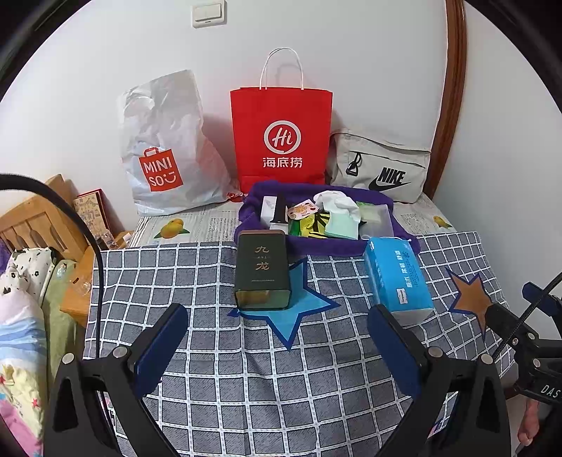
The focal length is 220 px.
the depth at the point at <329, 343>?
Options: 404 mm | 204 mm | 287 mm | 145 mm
287 mm
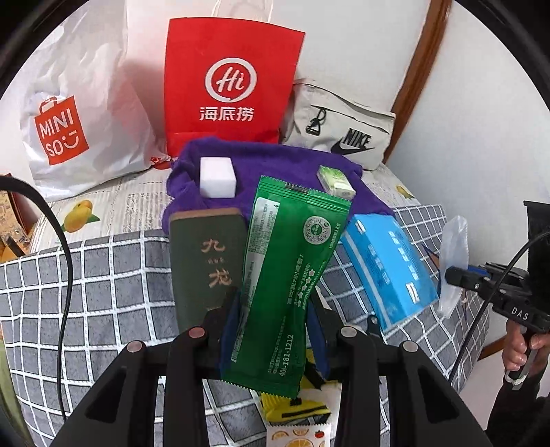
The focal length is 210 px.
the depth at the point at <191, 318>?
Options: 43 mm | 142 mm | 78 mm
142 mm
